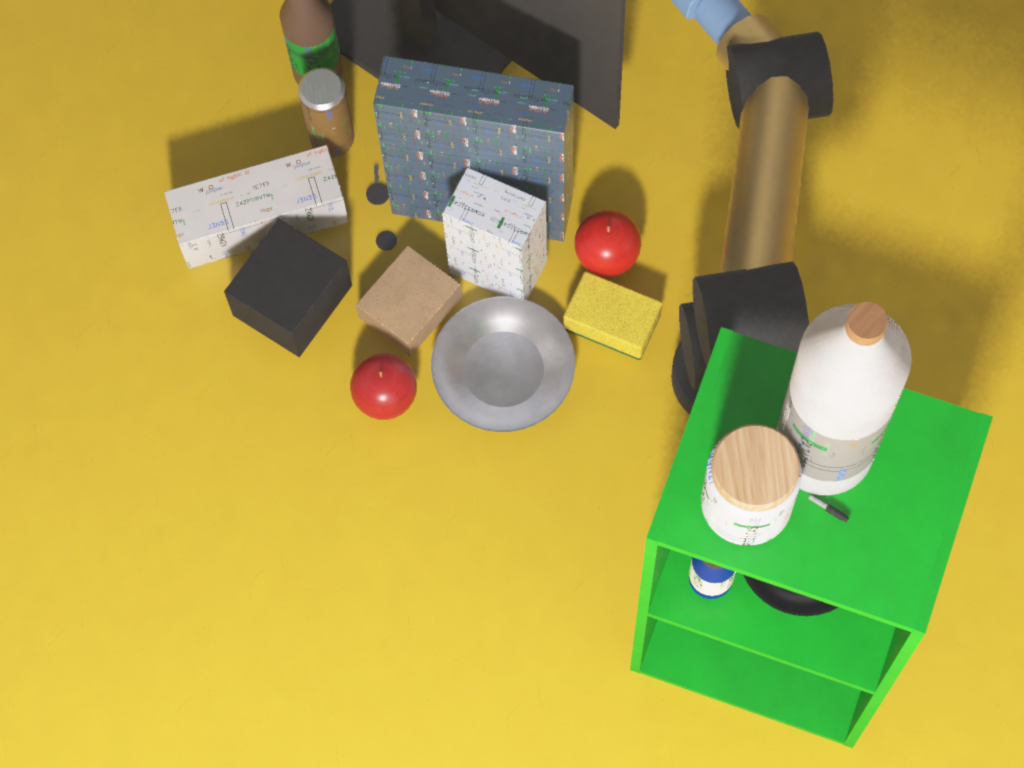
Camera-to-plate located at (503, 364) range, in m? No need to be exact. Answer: 2.6m
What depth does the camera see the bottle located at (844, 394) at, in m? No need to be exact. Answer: 1.8m
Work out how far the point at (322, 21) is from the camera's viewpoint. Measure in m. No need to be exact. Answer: 2.6m
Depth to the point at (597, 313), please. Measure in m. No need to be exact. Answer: 2.6m
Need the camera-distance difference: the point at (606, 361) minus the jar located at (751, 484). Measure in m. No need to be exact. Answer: 0.7m
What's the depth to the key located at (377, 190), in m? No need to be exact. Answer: 2.7m
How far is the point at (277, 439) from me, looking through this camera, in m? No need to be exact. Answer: 2.6m
